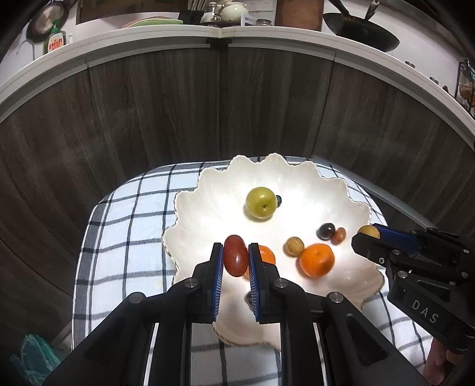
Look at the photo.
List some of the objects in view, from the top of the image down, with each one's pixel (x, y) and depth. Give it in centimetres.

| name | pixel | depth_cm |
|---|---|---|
| white scalloped bowl | [206, 215] | 26.1 |
| dark purple grape | [326, 232] | 24.9 |
| orange tangerine | [267, 255] | 20.6 |
| orange tangerine | [317, 260] | 20.0 |

